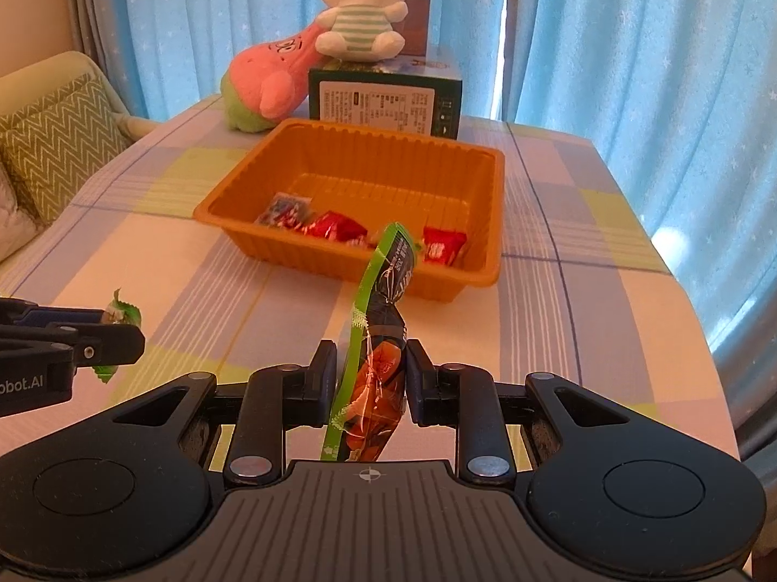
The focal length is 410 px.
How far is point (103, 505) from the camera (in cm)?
4.0
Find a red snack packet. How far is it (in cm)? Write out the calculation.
Location: (444, 246)
Endpoints: (424, 244), (459, 249)
Span in the image = sqrt((459 - 424)^2 + (249 - 244)^2) = 35 px
Actual span ≈ 3.4 cm
Depth = focal length * actual span / span in the image = 410 * 3.4 / 35 = 39.8 cm
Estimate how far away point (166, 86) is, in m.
1.19
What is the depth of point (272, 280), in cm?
38.3
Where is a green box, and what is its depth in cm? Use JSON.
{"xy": [404, 94], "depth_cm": 50.7}
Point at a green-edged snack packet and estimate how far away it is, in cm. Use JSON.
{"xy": [368, 407], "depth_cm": 10.2}
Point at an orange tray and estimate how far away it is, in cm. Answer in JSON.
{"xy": [377, 177], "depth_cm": 49.8}
